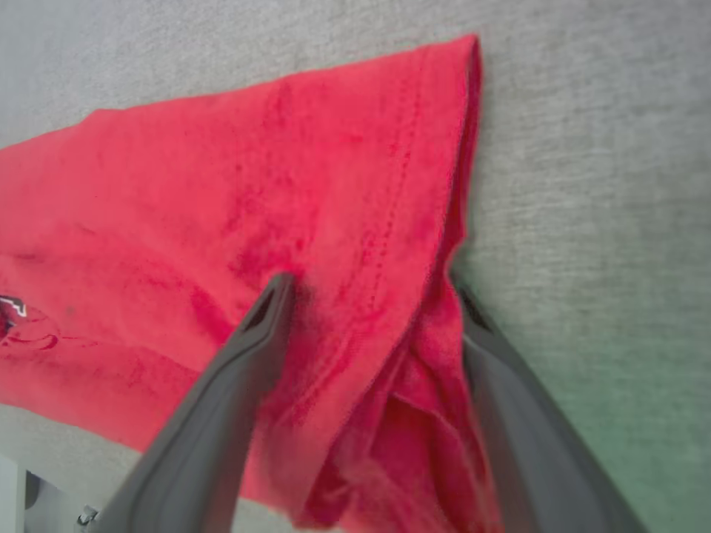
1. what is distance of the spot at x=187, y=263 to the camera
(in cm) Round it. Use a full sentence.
Seen from the camera, the spot at x=187, y=263 lies at a depth of 13 cm.
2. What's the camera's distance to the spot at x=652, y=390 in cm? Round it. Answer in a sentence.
The camera's distance to the spot at x=652, y=390 comes out to 8 cm.
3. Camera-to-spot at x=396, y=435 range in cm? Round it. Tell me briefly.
The spot at x=396, y=435 sits 9 cm from the camera.
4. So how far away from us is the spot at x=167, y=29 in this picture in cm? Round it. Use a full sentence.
Seen from the camera, the spot at x=167, y=29 lies at a depth of 15 cm.
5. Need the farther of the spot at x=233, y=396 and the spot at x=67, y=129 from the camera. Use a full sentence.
Between the spot at x=67, y=129 and the spot at x=233, y=396, the one that lies farther from the camera is the spot at x=67, y=129.
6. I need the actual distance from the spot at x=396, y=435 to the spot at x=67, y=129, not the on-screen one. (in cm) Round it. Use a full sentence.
A straight line from the spot at x=396, y=435 to the spot at x=67, y=129 would be 21 cm long.
